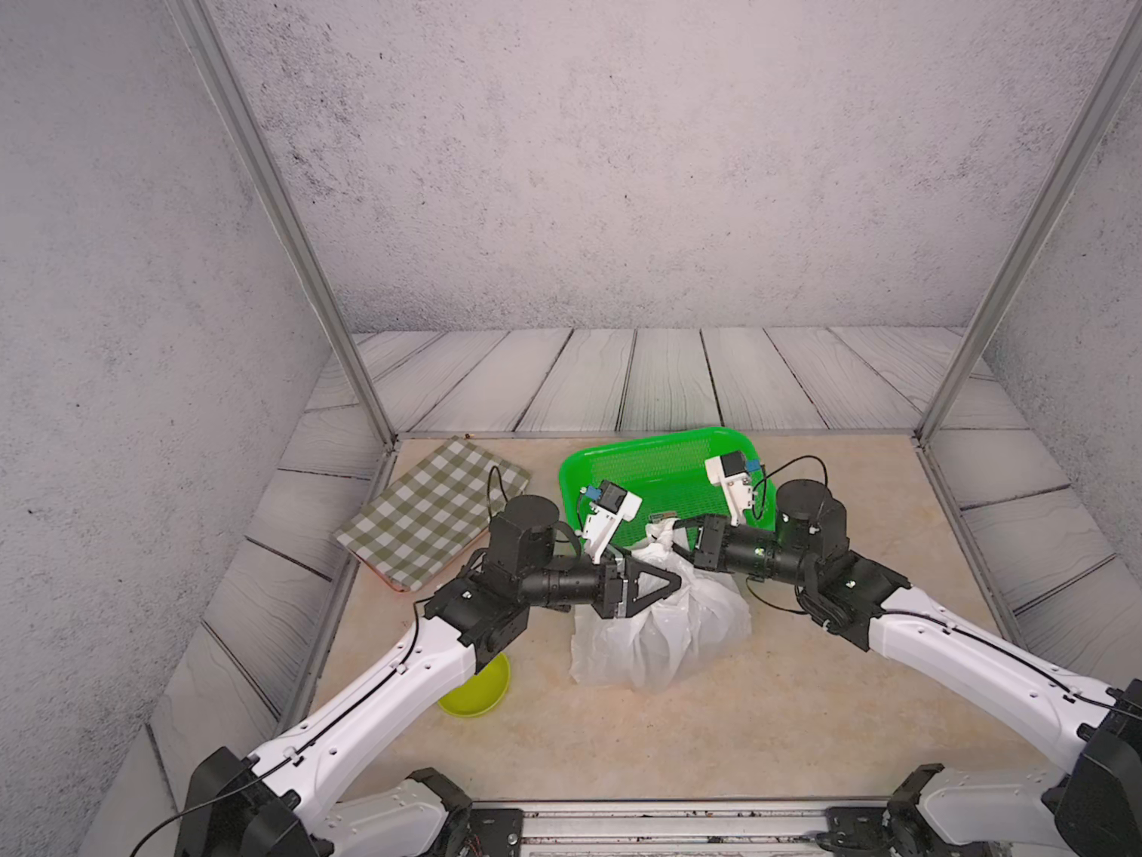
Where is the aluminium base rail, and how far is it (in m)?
(782, 841), 0.759 m
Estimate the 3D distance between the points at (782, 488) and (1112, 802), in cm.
34.4
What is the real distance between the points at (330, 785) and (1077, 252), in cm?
114.6
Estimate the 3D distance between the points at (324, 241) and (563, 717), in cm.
85.9
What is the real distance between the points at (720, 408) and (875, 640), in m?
0.75
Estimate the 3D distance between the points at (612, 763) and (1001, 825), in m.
0.47
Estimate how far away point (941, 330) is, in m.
1.08
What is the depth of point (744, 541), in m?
0.65
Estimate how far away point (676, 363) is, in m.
1.15
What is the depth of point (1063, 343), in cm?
88.1
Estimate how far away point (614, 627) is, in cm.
72.3
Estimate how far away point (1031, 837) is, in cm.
51.8
